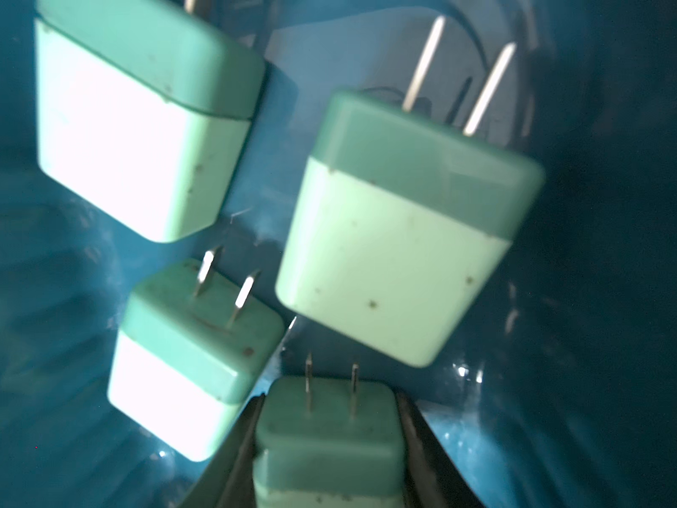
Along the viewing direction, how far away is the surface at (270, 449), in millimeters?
I'd say 71 mm.
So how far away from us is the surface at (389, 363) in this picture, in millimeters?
Somewhere near 93 mm.
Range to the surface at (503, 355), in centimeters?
The camera is 8.6 cm from the surface at (503, 355).
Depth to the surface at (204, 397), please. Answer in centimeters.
It's roughly 8.3 cm from the lens.
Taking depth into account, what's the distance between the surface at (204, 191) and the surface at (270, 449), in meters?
The distance is about 0.063 m.
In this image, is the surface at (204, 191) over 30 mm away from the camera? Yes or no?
yes
